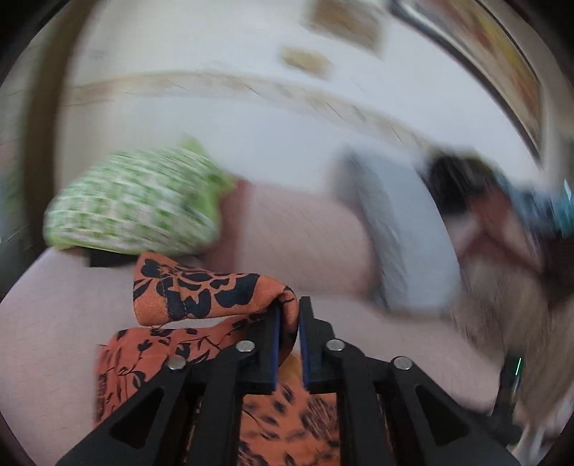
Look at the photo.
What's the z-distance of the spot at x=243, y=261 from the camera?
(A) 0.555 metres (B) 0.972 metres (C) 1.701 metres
(A) 0.555 metres
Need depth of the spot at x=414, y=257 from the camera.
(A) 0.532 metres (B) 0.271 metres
(A) 0.532 metres
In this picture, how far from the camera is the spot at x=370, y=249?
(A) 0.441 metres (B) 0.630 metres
(B) 0.630 metres
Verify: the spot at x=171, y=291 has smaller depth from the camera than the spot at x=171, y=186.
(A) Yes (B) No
(A) Yes
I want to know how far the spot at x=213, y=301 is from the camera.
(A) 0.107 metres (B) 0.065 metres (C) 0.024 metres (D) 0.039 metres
(A) 0.107 metres
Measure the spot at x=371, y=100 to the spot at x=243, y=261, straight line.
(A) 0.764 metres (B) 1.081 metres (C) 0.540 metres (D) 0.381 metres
(A) 0.764 metres
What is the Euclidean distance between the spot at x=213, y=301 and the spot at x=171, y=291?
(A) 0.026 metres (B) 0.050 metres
(A) 0.026 metres
